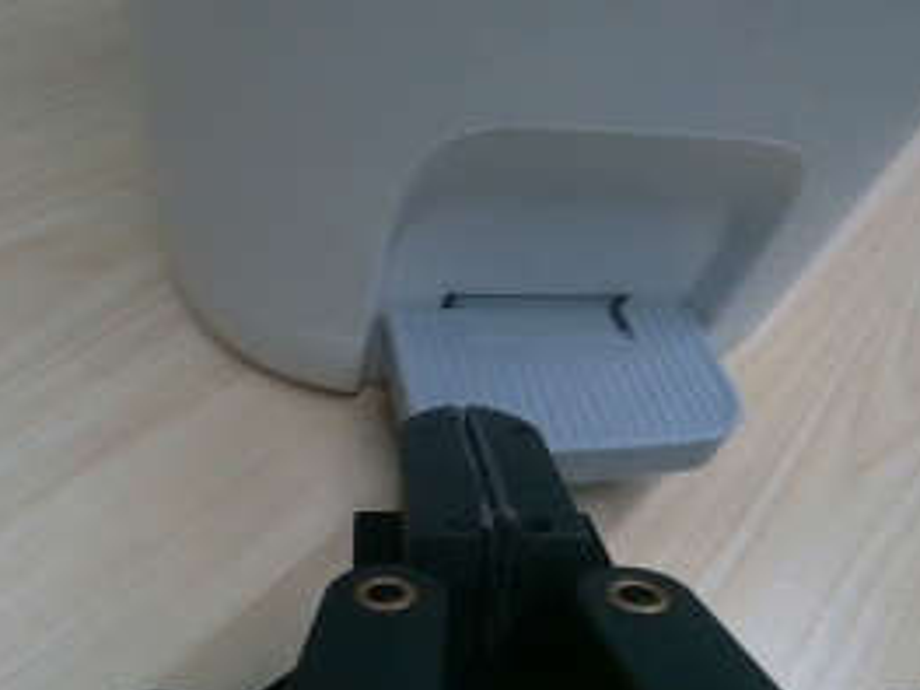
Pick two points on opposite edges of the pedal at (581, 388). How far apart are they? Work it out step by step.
True size ≈ 7.1 cm
Edges: (393, 388), (732, 388)
Size in the image = 732 - 393 = 339 px
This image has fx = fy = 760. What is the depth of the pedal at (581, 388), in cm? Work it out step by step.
Depth = focal length * true size / size in the image = 760 * 7.1 / 339 = 15.9 cm
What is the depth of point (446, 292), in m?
0.16
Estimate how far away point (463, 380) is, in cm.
14.8
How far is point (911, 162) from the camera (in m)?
0.28
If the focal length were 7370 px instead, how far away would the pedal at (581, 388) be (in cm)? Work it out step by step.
Depth = focal length * true size / size in the image = 7370 * 7.1 / 339 = 154.4 cm
